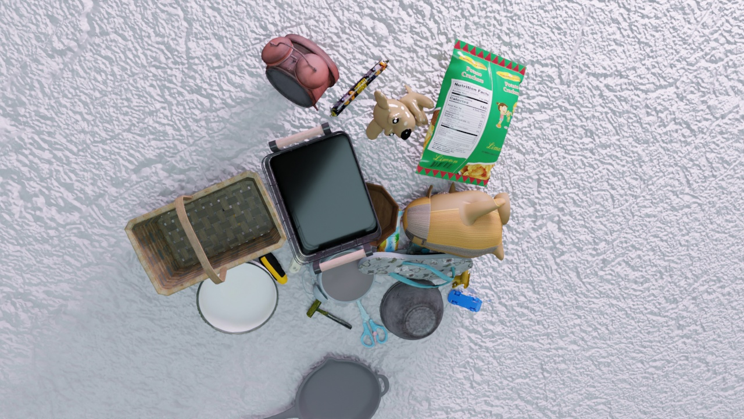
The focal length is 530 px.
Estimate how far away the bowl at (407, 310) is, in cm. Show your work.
Edges: (379, 310), (443, 310)
Actual span across the line of sight ≈ 13.8 cm
Span in pixels = 443 − 379 = 64 px
Depth = focal length × actual span ÷ span in pixels = 530 × 13.8 ÷ 64 = 114.3 cm
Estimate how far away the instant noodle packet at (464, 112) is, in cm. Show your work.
Edges: (492, 53), (452, 180)
Actual span across the line of sight ≈ 25.9 cm
Span in pixels = √((492 − 452)² + (180 − 53)²) = 133 px
Depth = focal length × actual span ÷ span in pixels = 530 × 25.9 ÷ 133 = 103.2 cm
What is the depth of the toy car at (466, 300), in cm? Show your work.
Edges: (448, 294), (481, 306)
Actual span across the line of sight ≈ 8.0 cm
Span in pixels = √((481 − 448)² + (306 − 294)²) = 35 px
Depth = focal length × actual span ÷ span in pixels = 530 × 8.0 ÷ 35 = 121.1 cm
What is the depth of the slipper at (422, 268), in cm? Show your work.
Edges: (358, 262), (469, 269)
Actual span across the line of sight ≈ 22.8 cm
Span in pixels = √((469 − 358)² + (269 − 262)²) = 111 px
Depth = focal length × actual span ÷ span in pixels = 530 × 22.8 ÷ 111 = 108.9 cm
